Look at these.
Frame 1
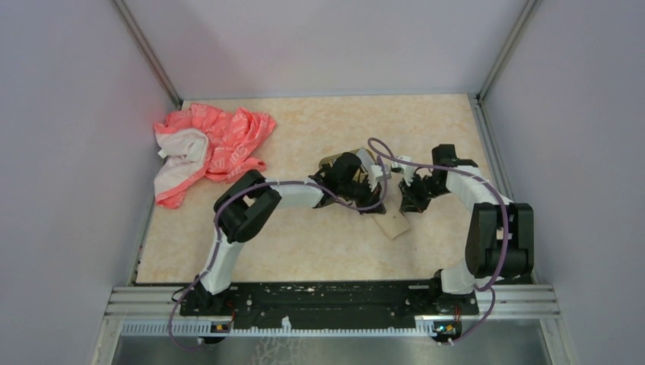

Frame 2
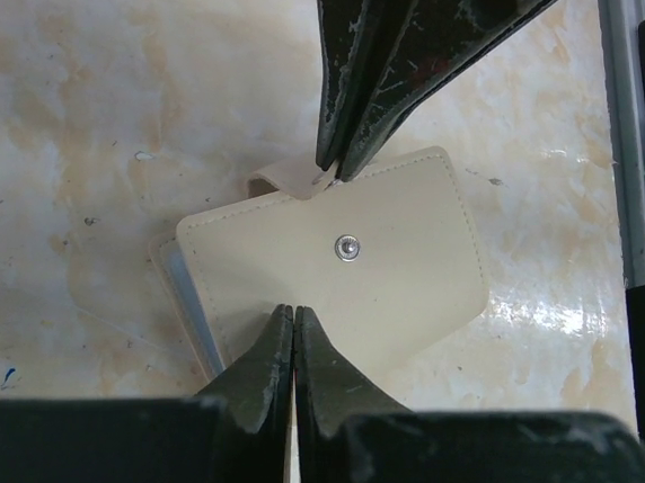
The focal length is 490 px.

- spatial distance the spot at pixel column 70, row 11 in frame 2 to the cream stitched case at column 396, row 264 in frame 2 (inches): 6
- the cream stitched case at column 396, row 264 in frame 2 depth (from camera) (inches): 7
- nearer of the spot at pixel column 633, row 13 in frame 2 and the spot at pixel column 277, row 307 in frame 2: spot at pixel column 277, row 307 in frame 2
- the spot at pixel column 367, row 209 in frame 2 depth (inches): 7
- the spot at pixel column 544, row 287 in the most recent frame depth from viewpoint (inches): 9
